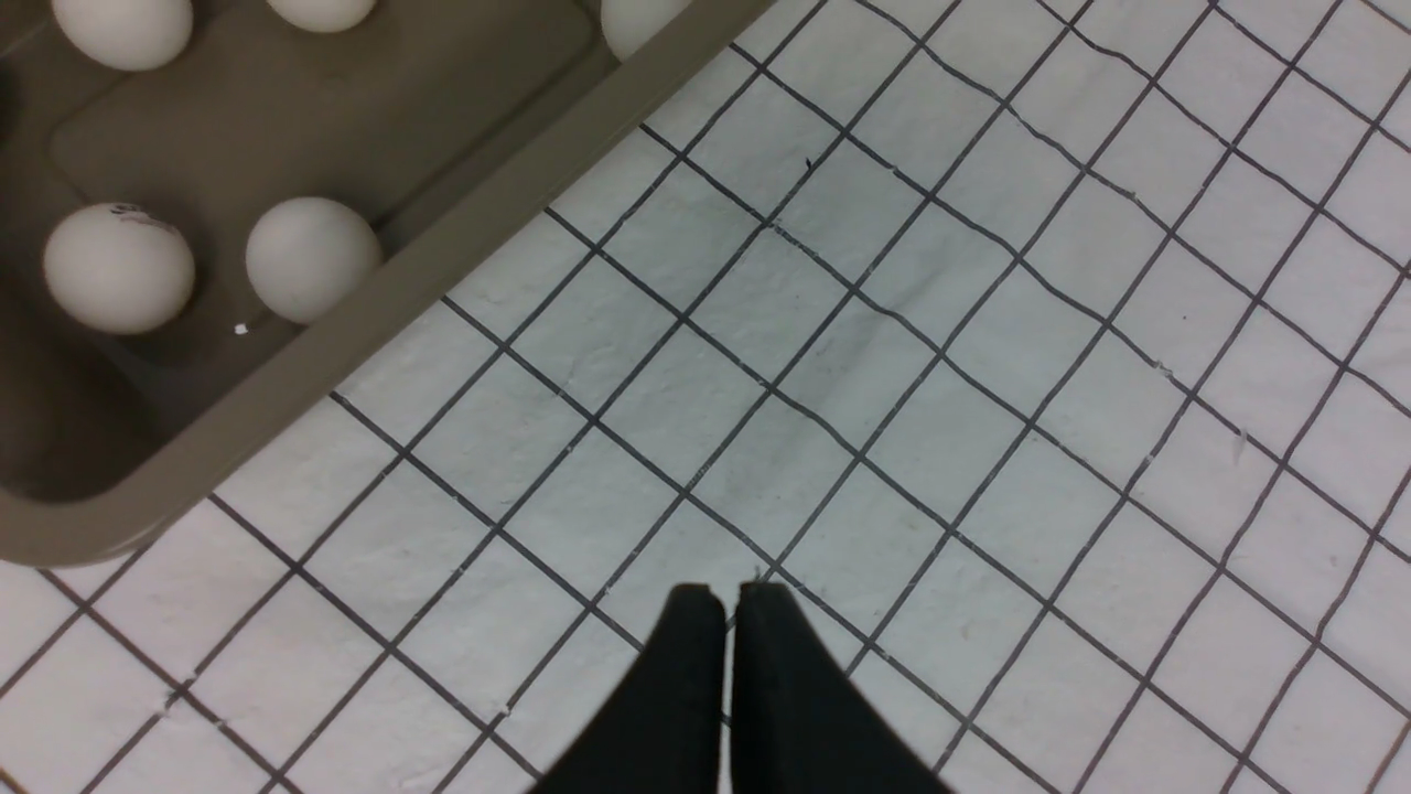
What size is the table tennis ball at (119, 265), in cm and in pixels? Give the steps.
Real size ≈ 3.8 cm
Opposite edges: (85, 325), (149, 216)
Apparent size = √((149 - 85)² + (325 - 216)²) = 126 px
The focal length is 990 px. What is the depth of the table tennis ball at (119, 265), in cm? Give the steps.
Distance from the camera = focal length × real size / apparent size = 990 × 3.8 / 126 = 29.9 cm
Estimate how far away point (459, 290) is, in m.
0.339
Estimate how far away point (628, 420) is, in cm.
33.3
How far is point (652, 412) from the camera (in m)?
0.334
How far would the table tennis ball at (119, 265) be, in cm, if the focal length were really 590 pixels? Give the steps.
Distance from the camera = focal length × real size / apparent size = 590 × 3.8 / 126 = 17.8 cm
